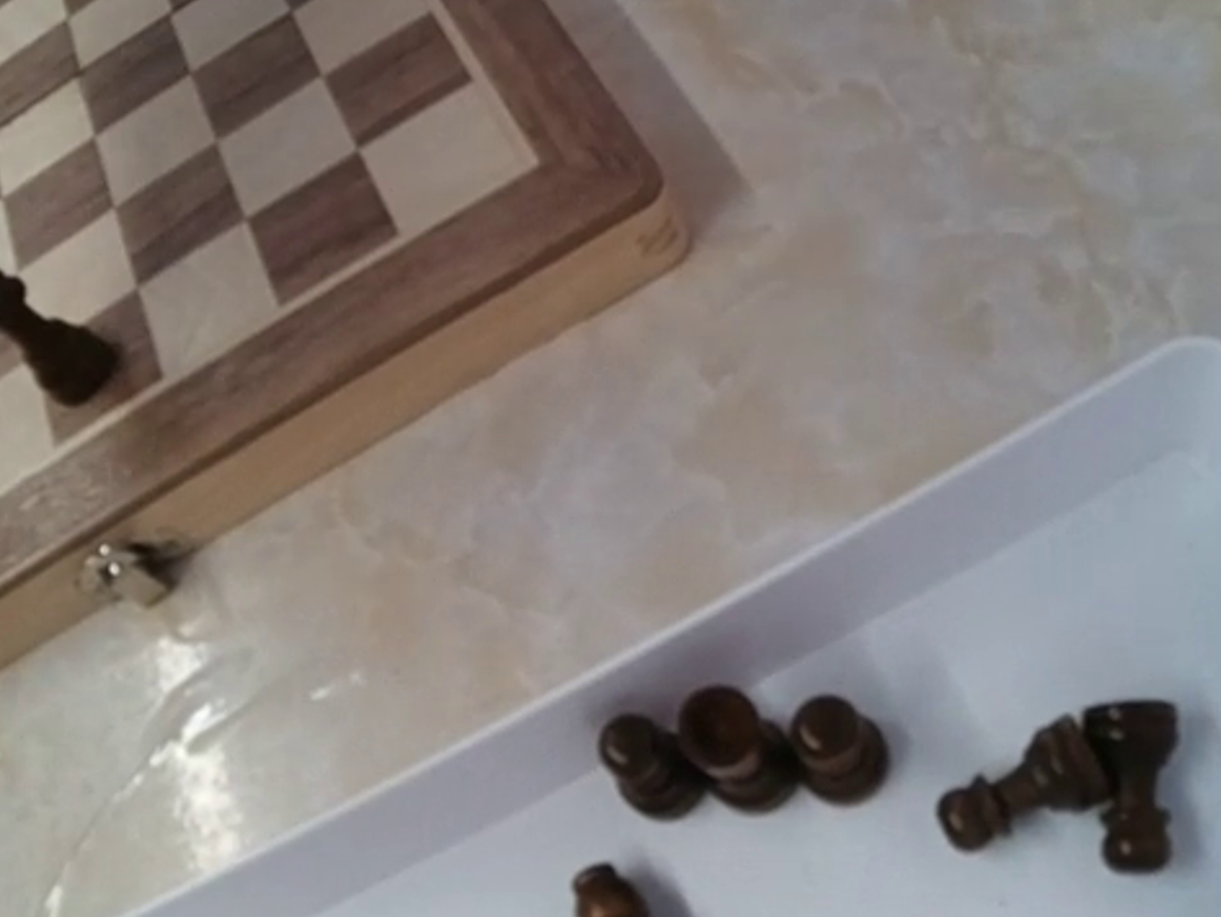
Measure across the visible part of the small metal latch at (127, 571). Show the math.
Actual size ≈ 2.1 cm
Edges: (82, 567), (174, 577)
Apparent size = √((174 - 82)² + (577 - 567)²) = 93 px
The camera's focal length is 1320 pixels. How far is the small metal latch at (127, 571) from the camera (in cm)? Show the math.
Depth = focal length × actual size / apparent size = 1320 × 2.1 / 93 = 29.8 cm
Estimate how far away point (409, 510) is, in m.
0.278
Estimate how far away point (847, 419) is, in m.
0.256
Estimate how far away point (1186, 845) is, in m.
0.200
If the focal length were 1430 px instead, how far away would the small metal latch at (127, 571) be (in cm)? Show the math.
Depth = focal length × actual size / apparent size = 1430 × 2.1 / 93 = 32.3 cm
